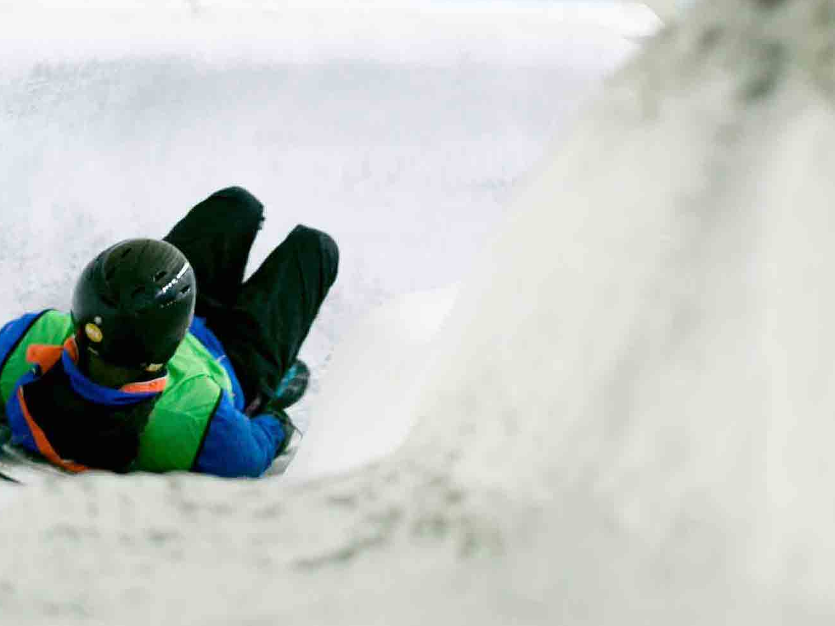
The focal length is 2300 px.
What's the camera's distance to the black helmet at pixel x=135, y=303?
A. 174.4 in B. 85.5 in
A.
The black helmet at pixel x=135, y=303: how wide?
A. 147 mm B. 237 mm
B.
